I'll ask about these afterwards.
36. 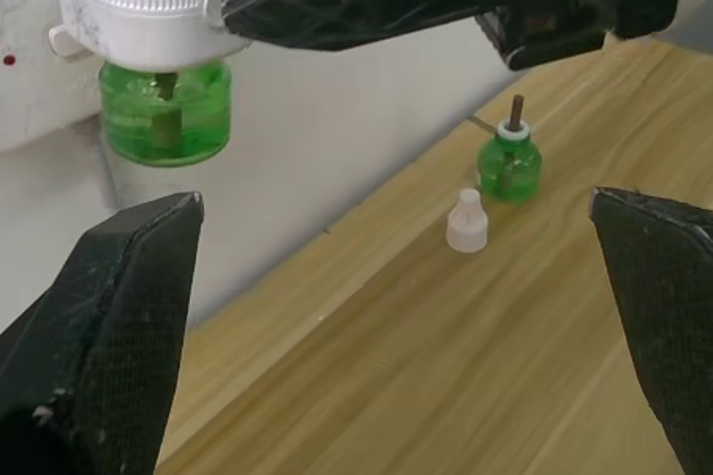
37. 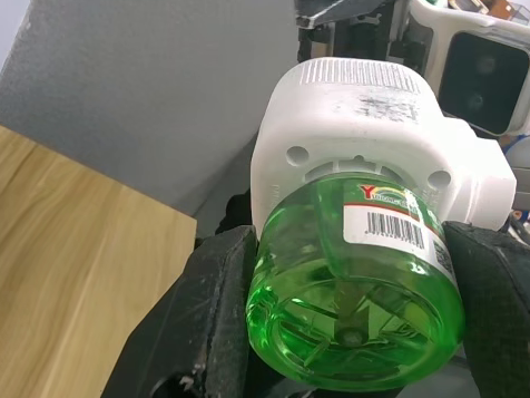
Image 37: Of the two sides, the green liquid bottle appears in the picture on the right.
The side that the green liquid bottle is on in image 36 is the left.
